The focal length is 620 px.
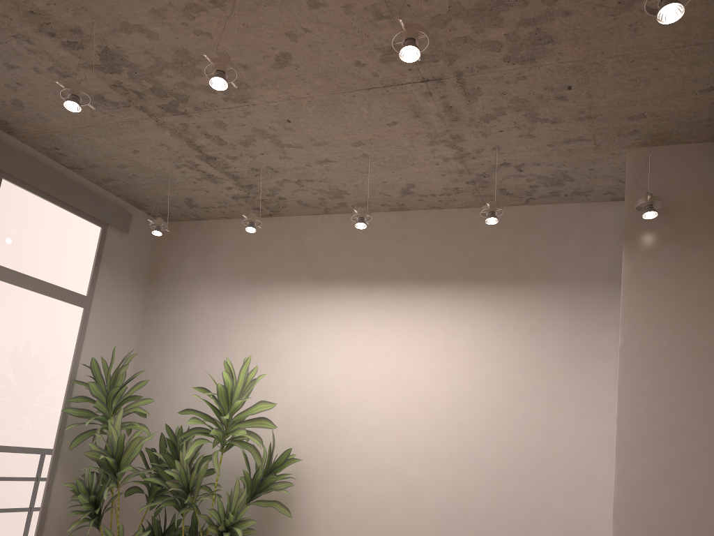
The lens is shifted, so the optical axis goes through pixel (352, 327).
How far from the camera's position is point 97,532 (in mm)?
5157

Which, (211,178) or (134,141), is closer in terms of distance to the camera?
(134,141)

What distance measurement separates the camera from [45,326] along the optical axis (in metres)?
4.62

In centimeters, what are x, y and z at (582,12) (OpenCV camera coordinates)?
(94, -129, 252)

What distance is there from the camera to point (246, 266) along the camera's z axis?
5230 millimetres

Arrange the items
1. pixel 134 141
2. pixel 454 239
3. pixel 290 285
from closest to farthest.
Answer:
pixel 134 141
pixel 454 239
pixel 290 285

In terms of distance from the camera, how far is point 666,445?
3064mm

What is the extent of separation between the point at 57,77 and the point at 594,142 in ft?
10.0

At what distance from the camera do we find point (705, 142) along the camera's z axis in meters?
3.32

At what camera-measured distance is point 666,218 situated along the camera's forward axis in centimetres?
331

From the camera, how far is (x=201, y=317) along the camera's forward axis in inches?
208

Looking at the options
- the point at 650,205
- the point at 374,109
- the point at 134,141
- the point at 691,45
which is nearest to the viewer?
the point at 691,45

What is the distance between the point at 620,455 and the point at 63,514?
4099 mm

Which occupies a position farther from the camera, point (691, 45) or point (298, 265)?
point (298, 265)

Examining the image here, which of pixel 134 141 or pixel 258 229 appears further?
pixel 258 229

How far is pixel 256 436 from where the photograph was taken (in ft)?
14.0

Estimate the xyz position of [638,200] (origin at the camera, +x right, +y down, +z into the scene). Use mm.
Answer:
(1492, -663, 3211)

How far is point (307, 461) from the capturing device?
15.1 ft

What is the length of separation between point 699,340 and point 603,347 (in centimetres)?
86

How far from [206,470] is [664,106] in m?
3.42

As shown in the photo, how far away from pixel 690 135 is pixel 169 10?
2.71 m

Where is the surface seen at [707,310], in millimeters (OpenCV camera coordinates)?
(1806, -90, 3132)

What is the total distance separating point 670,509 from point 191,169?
3718mm
